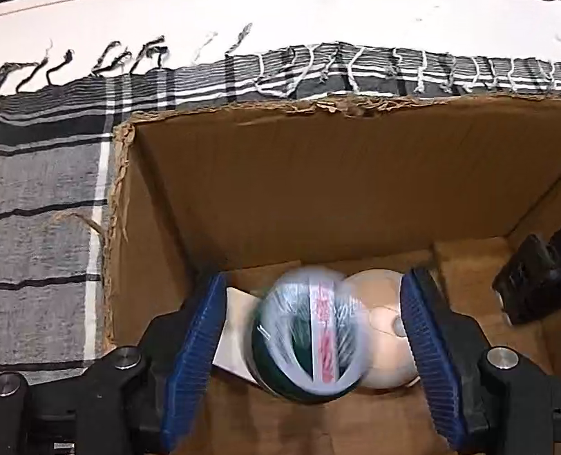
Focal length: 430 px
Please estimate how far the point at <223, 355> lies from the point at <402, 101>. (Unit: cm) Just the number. 15.4
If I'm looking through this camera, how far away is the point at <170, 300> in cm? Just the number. 18.0
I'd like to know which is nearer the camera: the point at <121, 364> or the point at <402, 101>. point at <121, 364>
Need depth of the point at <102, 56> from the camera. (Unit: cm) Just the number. 36.6
